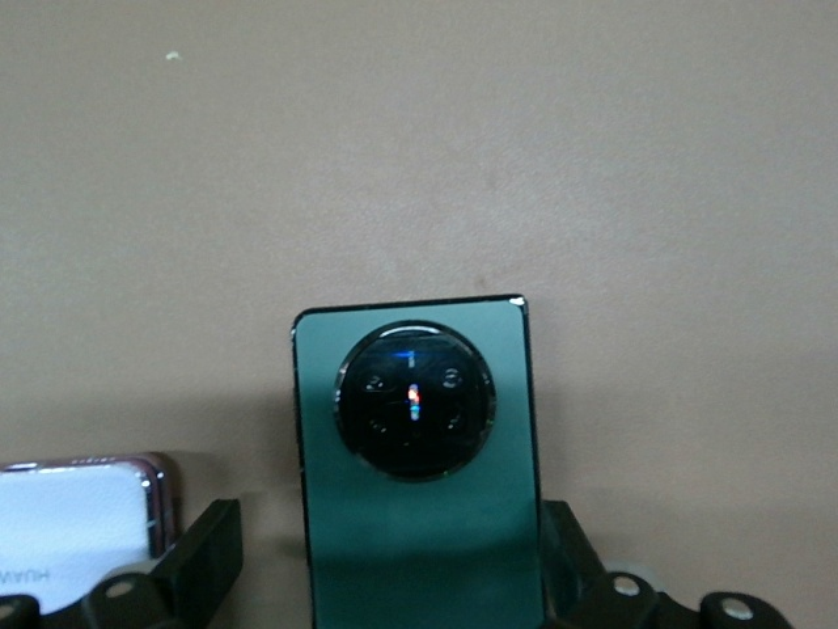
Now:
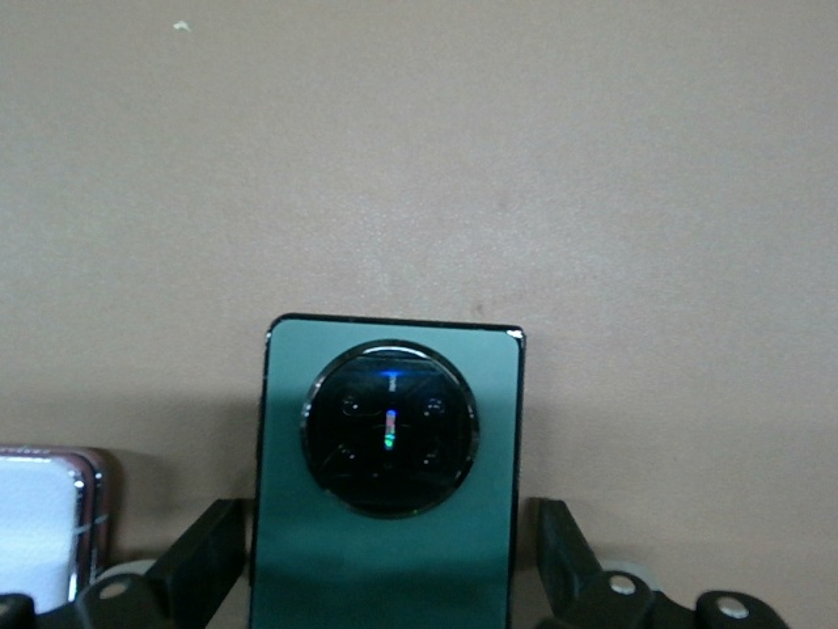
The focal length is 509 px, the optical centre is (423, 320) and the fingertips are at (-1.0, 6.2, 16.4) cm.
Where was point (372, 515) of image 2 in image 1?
[408, 480]
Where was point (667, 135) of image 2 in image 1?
[638, 97]
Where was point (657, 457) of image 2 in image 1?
[663, 398]
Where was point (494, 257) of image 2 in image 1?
[489, 233]
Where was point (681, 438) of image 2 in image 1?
[682, 378]
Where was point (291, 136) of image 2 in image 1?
[288, 145]
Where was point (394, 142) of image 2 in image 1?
[384, 138]
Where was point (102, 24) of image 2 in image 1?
[101, 64]
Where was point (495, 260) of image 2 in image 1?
[491, 235]
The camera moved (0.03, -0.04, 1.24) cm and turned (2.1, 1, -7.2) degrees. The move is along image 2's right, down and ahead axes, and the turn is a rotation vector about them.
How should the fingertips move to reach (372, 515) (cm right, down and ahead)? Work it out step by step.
Match in image 1: (408, 480)
Lens distortion: small
Without the rotation = (408, 480) rotated by (-2.1, -1, 7.2) degrees = (377, 497)
Disparity in y = 497 - 515 = -18 px
Pixels from centre = 497 - 320 = 177 px
Depth = (focal length × move down - pixels from centre × move ahead) / disparity = (509 × (-0.04) - 177 × 1.24) / (-18) = (-20.36 - 219.48) / (-18) = -239.84 / (-18) = 13.3 cm
Right of the camera = (x - centre x) × depth / focal length = (372 - 423) × 13.3 / 509 = -1.3 cm
Down from the camera = (y - centre y) × depth / focal length = (515 - 320) × 13.3 / 509 = 5.1 cm
Offset = (right, down, depth) - fingertips = (-1.3, 5.1, 13.3) - (-1.0, 6.2, 16.4) = (-0.3, -1.1, -3.1) cm
Would the fingertips close on that exact spot? maybe
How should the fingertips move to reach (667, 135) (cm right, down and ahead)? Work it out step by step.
Match in image 1: (638, 97)
Lens distortion: small
Without the rotation = (638, 97) rotated by (-2.1, -1, 7.2) degrees = (649, 148)
Disparity in x = 649 - 667 = -18 px
Pixels from centre = 649 - 423 = 226 px
Depth = (focal length × move right - pixels from centre × move ahead) / disparity = (509 × 0.03 - 226 × 1.24) / (-18) = (15.27 - 280.24) / (-18) = -264.97 / (-18) = 14.7 cm
Right of the camera = (x - centre x) × depth / focal length = (667 - 423) × 14.7 / 509 = 7.0 cm
Down from the camera = (y - centre y) × depth / focal length = (135 - 320) × 14.7 / 509 = -5.3 cm
Offset = (right, down, depth) - fingertips = (7.0, -5.3, 14.7) - (-1.0, 6.2, 16.4) = (8.0, -11.5, -1.7) cm
Would the fingertips close on that exact spot? no
